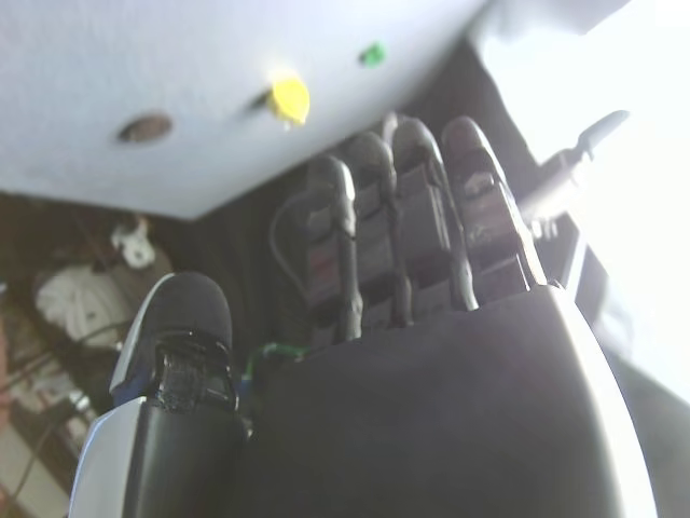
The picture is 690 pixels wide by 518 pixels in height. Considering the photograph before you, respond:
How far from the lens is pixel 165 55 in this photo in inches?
10.02

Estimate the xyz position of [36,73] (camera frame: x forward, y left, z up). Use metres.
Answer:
(0.208, 0.202, 0.122)

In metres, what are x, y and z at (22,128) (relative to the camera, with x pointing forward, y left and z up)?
(0.242, 0.244, 0.103)

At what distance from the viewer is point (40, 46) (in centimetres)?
19.2

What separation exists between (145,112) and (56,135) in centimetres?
6.9

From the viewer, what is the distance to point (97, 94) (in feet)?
0.833

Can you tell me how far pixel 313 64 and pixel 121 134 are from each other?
206mm

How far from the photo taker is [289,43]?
326 millimetres

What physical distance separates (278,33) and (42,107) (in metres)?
0.186

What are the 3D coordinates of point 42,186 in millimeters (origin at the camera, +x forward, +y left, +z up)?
(321, 302, 82)

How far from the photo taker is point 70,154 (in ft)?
0.993

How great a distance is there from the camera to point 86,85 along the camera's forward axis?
24.1 centimetres

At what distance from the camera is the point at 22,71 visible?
20.0 cm

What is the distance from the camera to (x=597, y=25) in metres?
0.402

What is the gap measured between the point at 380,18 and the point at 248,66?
5.97 inches

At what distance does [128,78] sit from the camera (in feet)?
0.842

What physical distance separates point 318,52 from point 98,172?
257 mm

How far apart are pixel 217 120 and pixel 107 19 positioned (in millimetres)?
193
